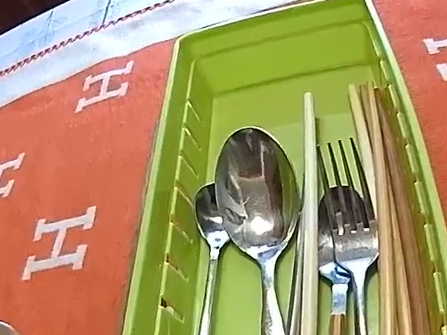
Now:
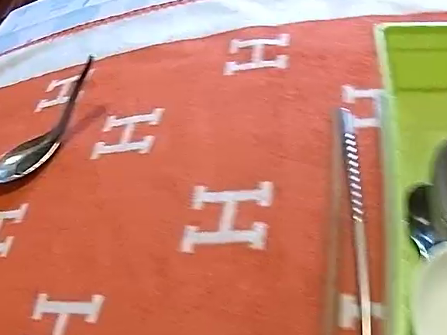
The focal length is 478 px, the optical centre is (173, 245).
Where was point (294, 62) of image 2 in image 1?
[133, 87]
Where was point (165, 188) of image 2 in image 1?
[17, 225]
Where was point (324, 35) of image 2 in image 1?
[164, 55]
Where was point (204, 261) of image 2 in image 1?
[37, 285]
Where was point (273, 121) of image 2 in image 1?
[105, 149]
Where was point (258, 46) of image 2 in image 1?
[106, 79]
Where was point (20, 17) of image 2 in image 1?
out of view
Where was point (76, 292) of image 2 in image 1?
out of view
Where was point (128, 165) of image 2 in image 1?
out of view
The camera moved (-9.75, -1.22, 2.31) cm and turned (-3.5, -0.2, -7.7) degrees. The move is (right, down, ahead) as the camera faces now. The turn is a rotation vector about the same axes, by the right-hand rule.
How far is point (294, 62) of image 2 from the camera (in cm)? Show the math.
Match in image 1: (133, 87)
Lens distortion: too large to triangulate
Estimated depth ≈ 31.5 cm
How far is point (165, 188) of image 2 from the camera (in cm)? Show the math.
Match in image 1: (17, 225)
Lens distortion: too large to triangulate
Estimated depth ≈ 29.2 cm
